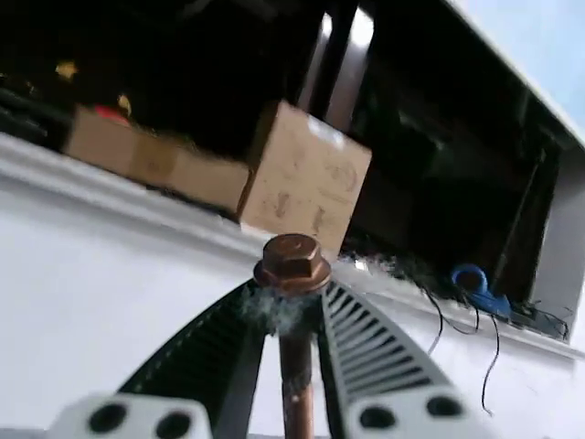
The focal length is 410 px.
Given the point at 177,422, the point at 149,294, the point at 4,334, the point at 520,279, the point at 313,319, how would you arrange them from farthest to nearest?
1. the point at 520,279
2. the point at 149,294
3. the point at 4,334
4. the point at 313,319
5. the point at 177,422

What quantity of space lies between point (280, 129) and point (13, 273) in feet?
1.302

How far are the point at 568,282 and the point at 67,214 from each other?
1362 millimetres

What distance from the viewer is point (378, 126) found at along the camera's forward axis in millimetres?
958

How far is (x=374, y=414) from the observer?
77 millimetres

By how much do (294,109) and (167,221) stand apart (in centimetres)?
27.1

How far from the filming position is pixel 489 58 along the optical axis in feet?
3.077

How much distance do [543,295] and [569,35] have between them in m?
0.779

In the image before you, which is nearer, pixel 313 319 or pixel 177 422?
pixel 177 422

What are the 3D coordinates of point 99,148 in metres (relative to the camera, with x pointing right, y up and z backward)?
(-0.257, 0.096, -0.551)

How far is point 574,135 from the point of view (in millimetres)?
1164

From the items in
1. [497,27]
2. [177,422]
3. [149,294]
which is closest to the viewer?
[177,422]

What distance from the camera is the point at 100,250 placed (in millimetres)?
494

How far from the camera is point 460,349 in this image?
0.935 metres

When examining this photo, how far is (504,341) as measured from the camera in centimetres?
101.2

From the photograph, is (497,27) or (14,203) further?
(497,27)

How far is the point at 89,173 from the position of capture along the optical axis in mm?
494

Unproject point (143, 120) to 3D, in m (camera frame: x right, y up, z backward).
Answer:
(-0.243, 0.165, -0.680)

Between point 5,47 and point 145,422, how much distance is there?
68.8 centimetres

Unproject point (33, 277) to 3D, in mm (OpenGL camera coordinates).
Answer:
(-286, -63, -458)

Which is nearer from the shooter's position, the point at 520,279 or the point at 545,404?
the point at 545,404

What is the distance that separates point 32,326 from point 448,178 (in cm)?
98.1

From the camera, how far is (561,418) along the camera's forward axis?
3.870 ft
